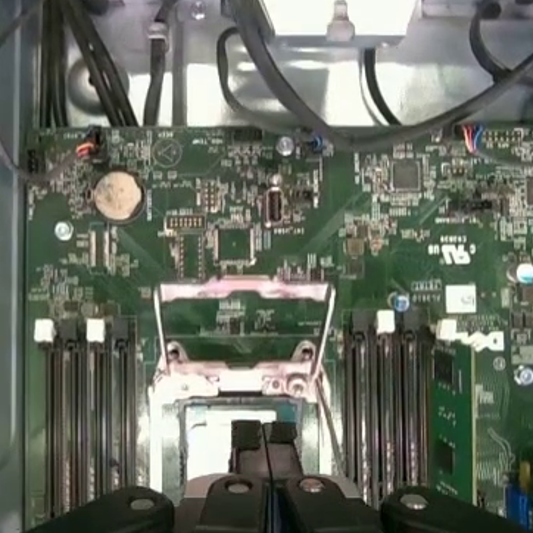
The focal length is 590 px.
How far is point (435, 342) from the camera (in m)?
0.234
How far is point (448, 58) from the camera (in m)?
0.267
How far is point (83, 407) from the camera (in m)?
0.242
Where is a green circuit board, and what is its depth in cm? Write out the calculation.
Position in the image: (429, 226)
Edge pixels: (360, 485), (369, 155)
Span in the image = sqrt((369 - 360)^2 + (485 - 155)^2) = 330 px
Actual span: about 13.8 cm
Depth = focal length * actual span / span in the image = 590 * 13.8 / 330 = 24.7 cm
